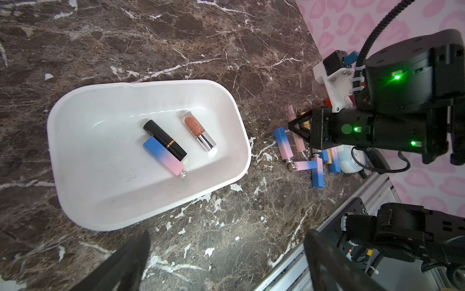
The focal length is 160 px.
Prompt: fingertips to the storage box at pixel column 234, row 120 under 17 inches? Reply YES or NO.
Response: YES

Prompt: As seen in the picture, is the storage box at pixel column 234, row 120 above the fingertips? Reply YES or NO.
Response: YES

